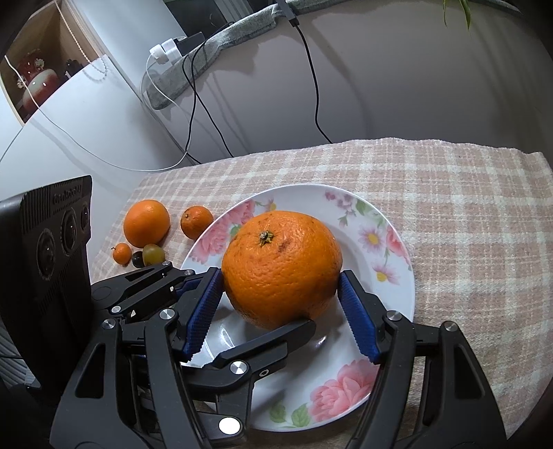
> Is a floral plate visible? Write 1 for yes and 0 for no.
1
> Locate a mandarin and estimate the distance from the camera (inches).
(196, 222), 8.5 inches
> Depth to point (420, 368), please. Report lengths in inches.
approximately 3.2 inches
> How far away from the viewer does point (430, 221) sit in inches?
approximately 5.3 inches
